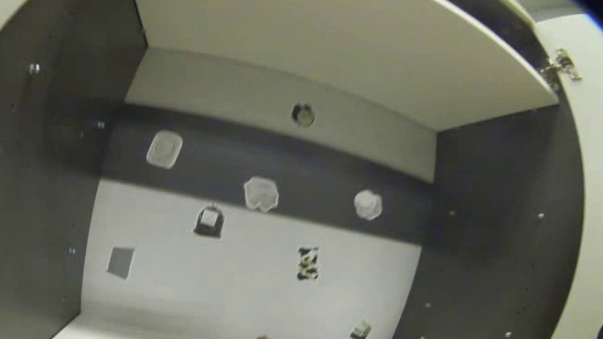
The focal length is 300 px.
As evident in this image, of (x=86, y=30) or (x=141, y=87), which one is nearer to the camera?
(x=86, y=30)

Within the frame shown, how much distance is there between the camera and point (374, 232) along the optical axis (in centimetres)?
42.1

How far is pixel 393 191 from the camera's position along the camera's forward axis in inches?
17.23

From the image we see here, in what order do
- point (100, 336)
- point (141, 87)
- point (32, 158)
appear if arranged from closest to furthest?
1. point (32, 158)
2. point (100, 336)
3. point (141, 87)

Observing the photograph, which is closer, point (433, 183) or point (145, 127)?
point (145, 127)

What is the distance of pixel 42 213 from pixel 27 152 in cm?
7.5

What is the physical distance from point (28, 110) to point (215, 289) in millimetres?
324

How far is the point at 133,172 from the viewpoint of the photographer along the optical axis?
0.322 m

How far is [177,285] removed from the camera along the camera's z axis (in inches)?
12.68

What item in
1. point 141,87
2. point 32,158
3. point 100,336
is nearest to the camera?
point 32,158

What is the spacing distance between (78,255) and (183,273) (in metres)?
0.143

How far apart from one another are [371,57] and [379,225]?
269mm

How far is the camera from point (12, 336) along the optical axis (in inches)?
4.33

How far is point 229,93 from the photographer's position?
1.265ft

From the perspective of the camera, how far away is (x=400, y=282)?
0.433 meters

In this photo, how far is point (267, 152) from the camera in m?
0.382

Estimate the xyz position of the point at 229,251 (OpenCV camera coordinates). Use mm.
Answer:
(-91, 118, 349)

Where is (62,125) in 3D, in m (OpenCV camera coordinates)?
(-0.204, -0.058, 0.195)

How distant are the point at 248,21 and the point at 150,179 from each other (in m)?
0.254

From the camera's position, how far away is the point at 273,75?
0.406 meters

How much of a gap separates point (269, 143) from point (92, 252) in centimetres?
28.8

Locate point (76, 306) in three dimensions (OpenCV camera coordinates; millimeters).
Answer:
(-292, 196, 258)

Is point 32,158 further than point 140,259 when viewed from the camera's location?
No
